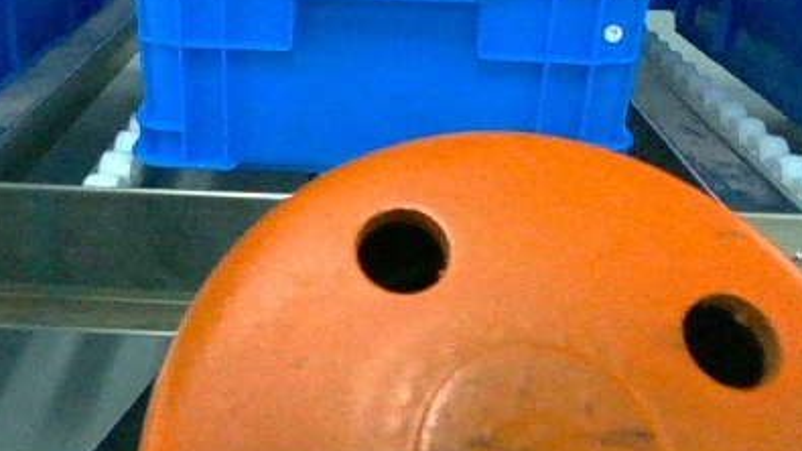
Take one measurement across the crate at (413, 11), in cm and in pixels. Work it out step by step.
Physical size ≈ 29.0 cm
Edge pixels: (139, 18), (645, 6)
Size in the image = √((645 - 139)² + (18 - 6)²) = 506 px
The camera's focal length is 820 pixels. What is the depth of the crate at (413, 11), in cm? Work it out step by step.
Distance from the camera = focal length × physical size / size in the image = 820 × 29.0 / 506 = 47.0 cm
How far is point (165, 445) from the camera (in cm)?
7.1
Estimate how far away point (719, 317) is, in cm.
7.8
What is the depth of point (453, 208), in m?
0.082
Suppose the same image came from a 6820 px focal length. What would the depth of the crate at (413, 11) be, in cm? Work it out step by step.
Distance from the camera = focal length × physical size / size in the image = 6820 × 29.0 / 506 = 390.9 cm
